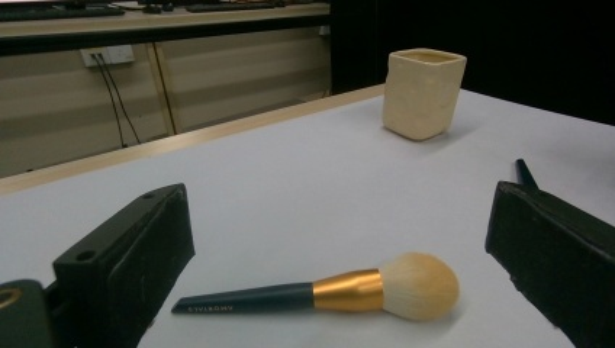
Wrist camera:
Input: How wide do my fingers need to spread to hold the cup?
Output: 10 centimeters
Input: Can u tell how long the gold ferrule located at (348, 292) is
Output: 4 centimeters
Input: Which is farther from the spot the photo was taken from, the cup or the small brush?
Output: the cup
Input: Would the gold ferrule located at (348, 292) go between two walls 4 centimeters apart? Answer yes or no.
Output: yes
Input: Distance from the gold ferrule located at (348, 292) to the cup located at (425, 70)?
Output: 30 centimeters
